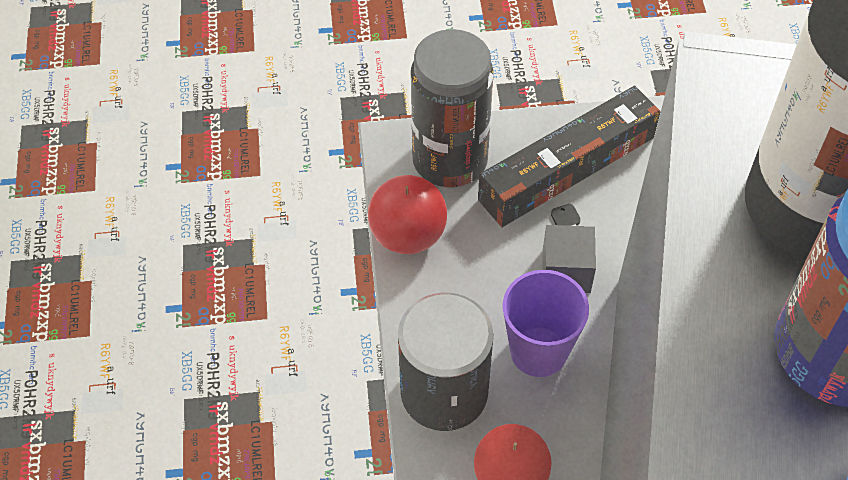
| lens-to-jar @ 451,107 distance | 1.071 meters. |
| lens-to-cup @ 543,319 distance | 1.086 meters. |
| lens-to-can @ 445,360 distance | 0.959 meters. |
| lens-to-block @ 571,253 distance | 1.089 meters. |
| lens-to-spot at 78,386 distance | 2.012 meters. |
